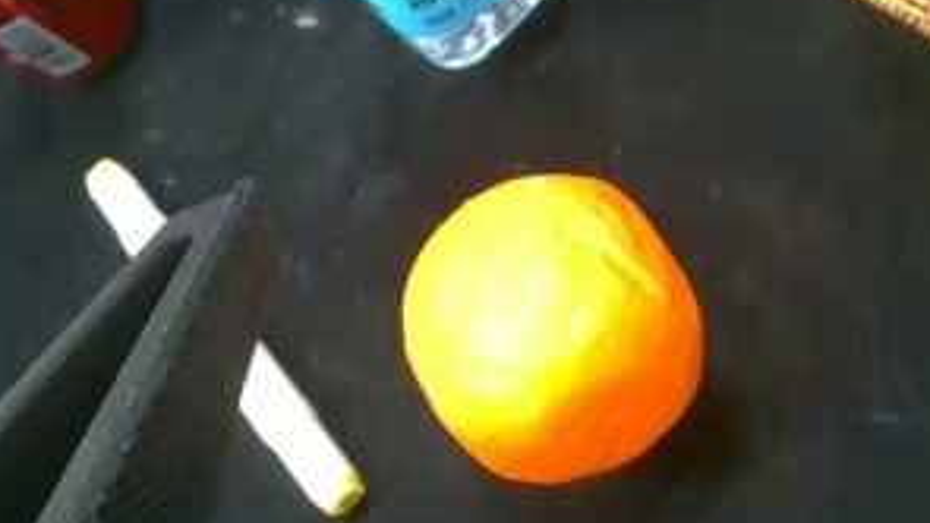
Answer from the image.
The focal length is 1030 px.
I'd like to know the width of the orange at pixel (553, 326). (in mm) Return JSON.
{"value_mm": 68}
